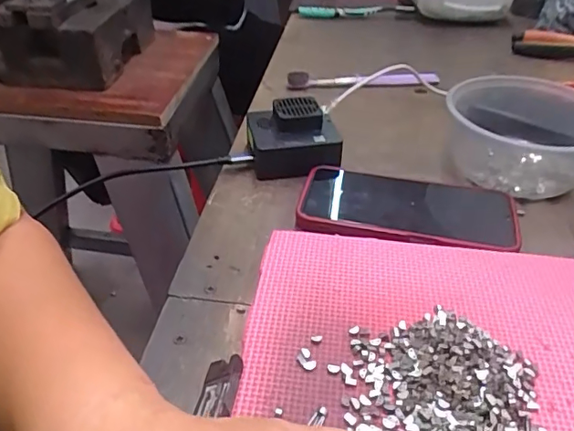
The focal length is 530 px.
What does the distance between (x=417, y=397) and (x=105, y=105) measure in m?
0.553

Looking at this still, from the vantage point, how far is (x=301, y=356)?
0.974 ft

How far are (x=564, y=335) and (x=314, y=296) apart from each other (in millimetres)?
151

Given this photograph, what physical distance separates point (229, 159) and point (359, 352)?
0.767ft

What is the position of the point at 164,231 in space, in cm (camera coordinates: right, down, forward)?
(-16.7, 2.2, 72.2)

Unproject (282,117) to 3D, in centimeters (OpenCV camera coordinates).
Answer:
(-0.4, -8.9, 48.3)

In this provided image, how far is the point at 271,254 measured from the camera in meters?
0.373

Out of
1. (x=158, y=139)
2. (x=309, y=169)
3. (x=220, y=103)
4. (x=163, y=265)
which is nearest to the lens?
(x=309, y=169)

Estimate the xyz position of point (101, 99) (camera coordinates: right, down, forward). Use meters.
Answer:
(-0.241, -0.151, 0.689)

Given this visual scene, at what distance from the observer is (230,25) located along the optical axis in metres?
1.225

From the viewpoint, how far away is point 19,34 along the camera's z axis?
0.661 m

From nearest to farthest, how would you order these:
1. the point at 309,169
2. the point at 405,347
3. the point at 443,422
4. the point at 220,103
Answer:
the point at 443,422
the point at 405,347
the point at 309,169
the point at 220,103

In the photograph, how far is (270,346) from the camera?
0.308 metres

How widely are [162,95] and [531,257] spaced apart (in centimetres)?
50.6

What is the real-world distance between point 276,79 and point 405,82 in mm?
159

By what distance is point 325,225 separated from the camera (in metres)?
0.402

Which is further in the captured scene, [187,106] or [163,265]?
[187,106]

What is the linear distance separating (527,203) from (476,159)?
7.7 cm

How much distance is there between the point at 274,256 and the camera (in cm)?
37.1

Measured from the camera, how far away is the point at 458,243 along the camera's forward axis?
0.387 meters

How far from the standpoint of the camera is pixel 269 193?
458mm

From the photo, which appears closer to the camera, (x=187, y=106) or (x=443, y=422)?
(x=443, y=422)

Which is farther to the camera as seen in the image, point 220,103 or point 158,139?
point 220,103
